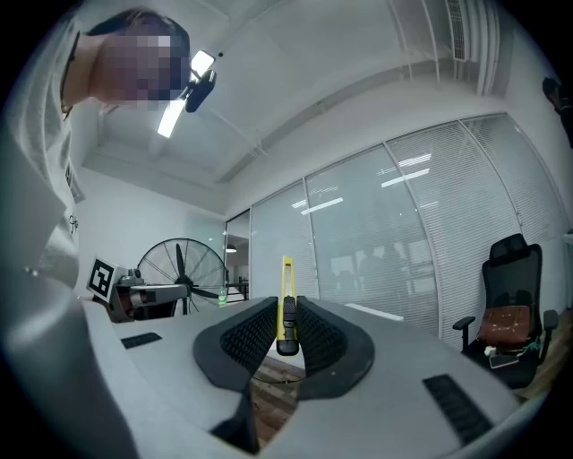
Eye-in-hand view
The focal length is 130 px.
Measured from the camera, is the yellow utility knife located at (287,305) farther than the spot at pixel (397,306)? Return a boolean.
False
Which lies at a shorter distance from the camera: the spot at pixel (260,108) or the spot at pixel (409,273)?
spot at pixel (409,273)
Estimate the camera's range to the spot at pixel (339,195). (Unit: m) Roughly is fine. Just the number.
1.40
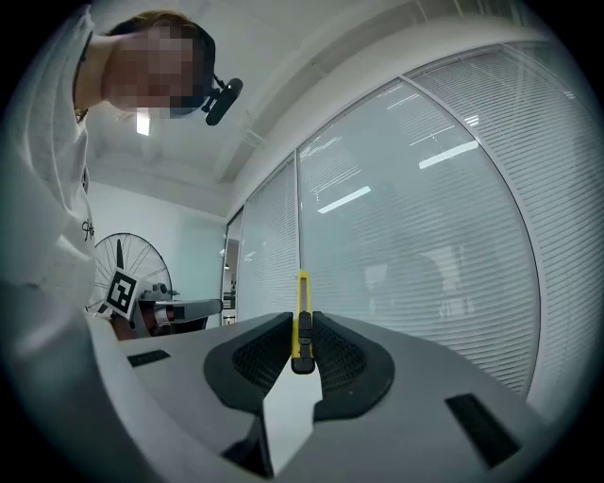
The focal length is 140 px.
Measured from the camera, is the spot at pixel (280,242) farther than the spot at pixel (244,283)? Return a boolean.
False
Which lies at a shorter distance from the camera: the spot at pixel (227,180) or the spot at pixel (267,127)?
spot at pixel (267,127)
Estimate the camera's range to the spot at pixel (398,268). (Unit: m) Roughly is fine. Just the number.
0.50
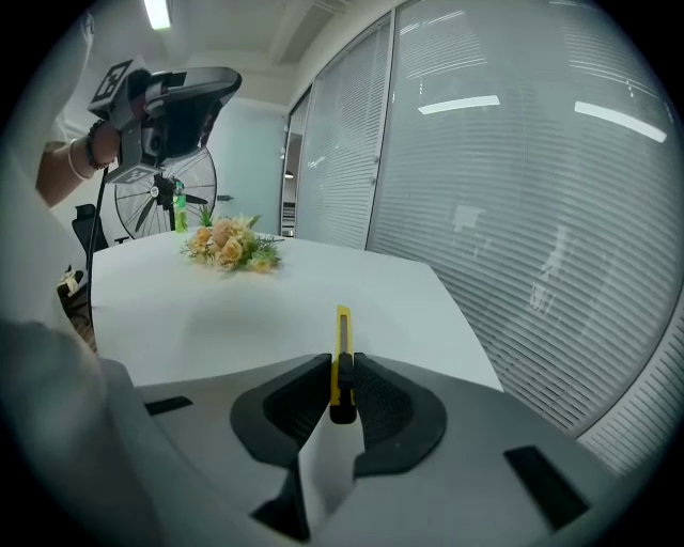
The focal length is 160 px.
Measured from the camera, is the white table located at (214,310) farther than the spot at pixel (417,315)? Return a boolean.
False
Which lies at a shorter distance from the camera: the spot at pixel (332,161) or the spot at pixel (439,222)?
spot at pixel (439,222)
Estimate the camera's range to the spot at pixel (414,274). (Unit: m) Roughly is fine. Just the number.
0.40
